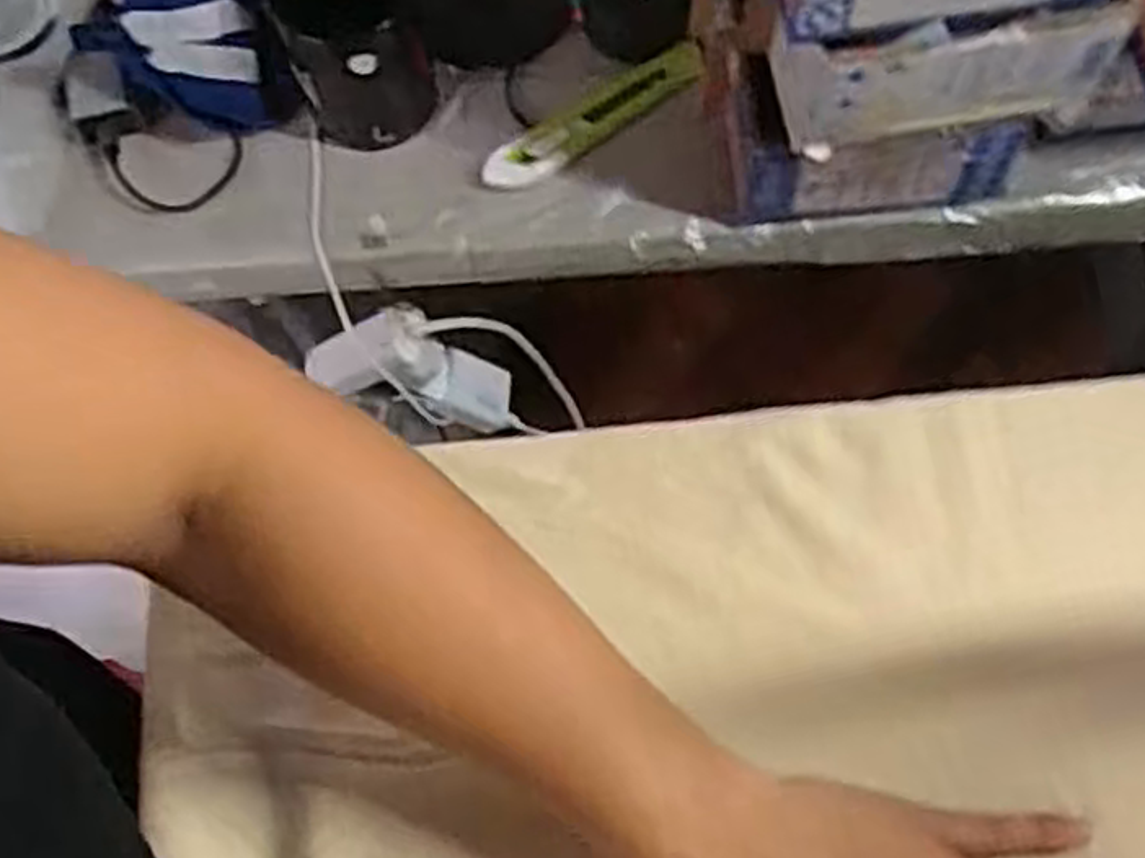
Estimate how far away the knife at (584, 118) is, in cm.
68.9
